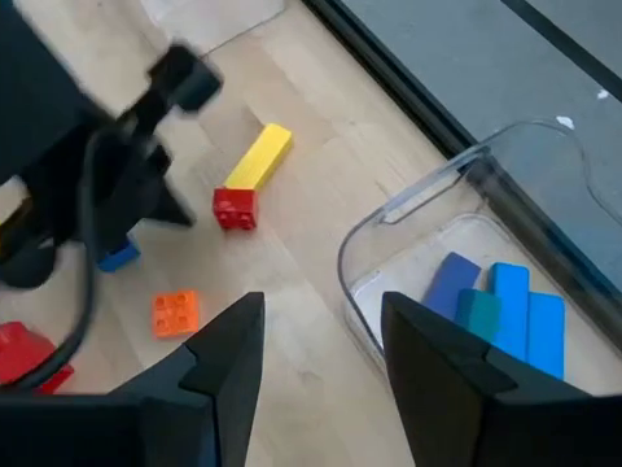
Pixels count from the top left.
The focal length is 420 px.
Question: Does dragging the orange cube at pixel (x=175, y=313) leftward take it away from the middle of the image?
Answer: yes

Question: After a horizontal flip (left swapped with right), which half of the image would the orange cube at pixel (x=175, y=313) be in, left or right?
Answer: right

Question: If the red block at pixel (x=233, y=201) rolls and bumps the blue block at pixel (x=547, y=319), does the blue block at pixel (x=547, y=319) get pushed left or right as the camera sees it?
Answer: right

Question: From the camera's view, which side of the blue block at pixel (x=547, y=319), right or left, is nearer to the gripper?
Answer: left

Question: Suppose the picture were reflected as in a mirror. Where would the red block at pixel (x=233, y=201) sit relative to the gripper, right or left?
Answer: right

